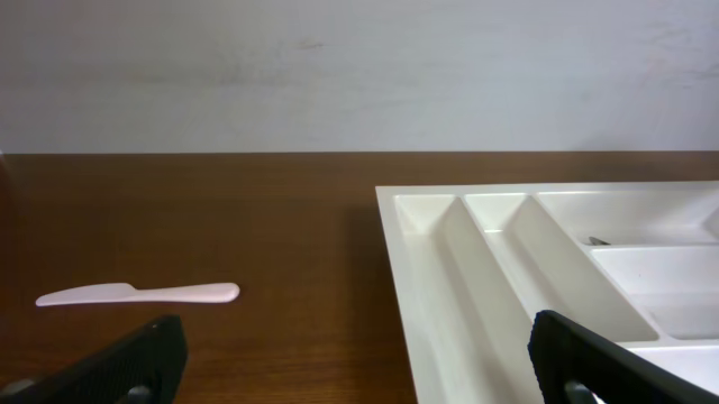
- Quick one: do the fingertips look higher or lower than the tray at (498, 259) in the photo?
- lower
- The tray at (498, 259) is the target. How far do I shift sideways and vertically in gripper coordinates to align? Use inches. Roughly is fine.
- right 5 inches, then down 4 inches
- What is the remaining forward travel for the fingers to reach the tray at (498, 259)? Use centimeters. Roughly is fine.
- 19 centimeters
